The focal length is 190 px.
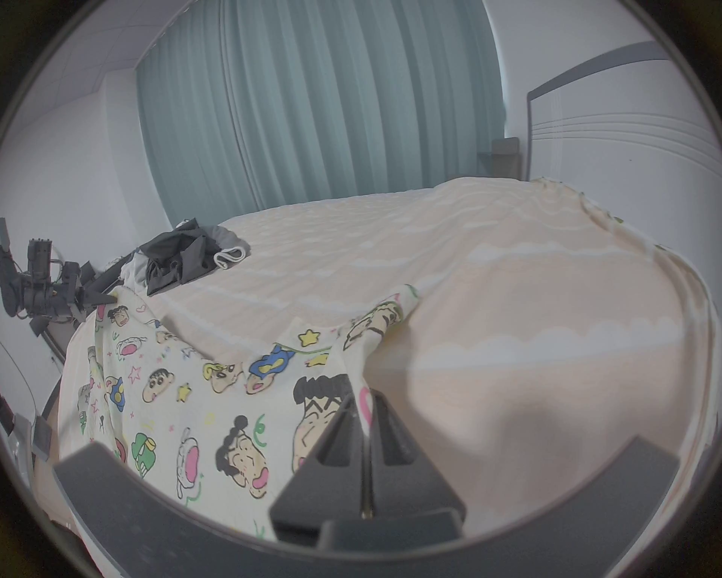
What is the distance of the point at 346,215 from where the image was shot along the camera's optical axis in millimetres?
631

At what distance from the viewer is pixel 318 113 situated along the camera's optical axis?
94.5 cm

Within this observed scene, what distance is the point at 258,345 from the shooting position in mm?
196

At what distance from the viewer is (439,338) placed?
0.336 ft

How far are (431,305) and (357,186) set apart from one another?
1.274 meters

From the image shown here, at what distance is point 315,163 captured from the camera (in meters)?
1.153

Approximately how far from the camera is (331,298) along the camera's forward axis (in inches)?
8.93

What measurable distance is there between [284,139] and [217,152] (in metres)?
0.681

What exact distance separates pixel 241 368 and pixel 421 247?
0.777 ft

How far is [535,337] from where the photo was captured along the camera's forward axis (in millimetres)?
73

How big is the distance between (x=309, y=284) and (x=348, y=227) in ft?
0.893

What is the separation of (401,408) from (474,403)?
0.036 meters

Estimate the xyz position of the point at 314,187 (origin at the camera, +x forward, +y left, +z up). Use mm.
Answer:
(1269, 322, 717)

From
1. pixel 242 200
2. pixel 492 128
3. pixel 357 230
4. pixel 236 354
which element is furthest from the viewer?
pixel 242 200

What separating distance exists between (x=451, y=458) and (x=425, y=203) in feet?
1.318

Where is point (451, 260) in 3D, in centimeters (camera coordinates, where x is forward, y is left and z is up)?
(14.6, -7.3, 2.2)

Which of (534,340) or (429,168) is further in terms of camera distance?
(429,168)

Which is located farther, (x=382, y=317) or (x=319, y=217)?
(x=319, y=217)

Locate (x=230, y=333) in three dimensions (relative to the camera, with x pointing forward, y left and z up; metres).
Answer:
(0.231, 0.176, -0.060)

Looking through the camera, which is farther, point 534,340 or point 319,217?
point 319,217

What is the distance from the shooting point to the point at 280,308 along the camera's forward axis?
249 mm

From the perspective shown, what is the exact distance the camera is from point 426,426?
77 millimetres

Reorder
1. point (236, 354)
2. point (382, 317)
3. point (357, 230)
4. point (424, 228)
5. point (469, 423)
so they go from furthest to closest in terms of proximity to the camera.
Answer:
point (357, 230) > point (424, 228) > point (236, 354) > point (382, 317) > point (469, 423)
